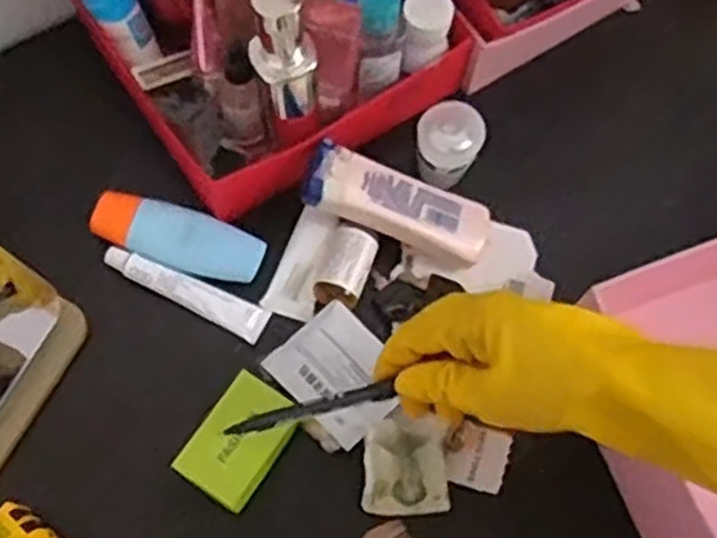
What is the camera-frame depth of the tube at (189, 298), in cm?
60.4
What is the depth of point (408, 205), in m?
0.577
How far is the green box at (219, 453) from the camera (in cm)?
56.4
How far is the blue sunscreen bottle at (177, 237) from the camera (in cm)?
60.3
